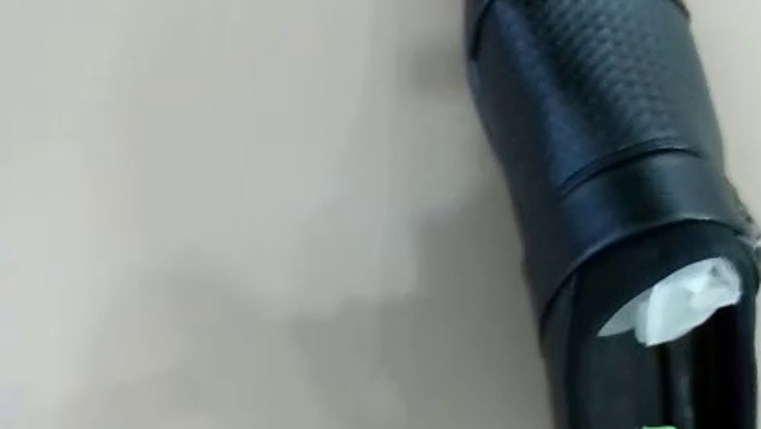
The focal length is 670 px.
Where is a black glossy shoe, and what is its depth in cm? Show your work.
Location: (591, 90)
Opposite edges: (516, 215), (722, 166)
Apparent size = √((722 − 516)² + (215 − 166)²) = 212 px
Actual size ≈ 6.9 cm
Depth = focal length × actual size / apparent size = 670 × 6.9 / 212 = 21.8 cm
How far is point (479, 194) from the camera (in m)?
0.267
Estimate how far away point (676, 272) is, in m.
0.179
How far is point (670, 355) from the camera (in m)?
0.203
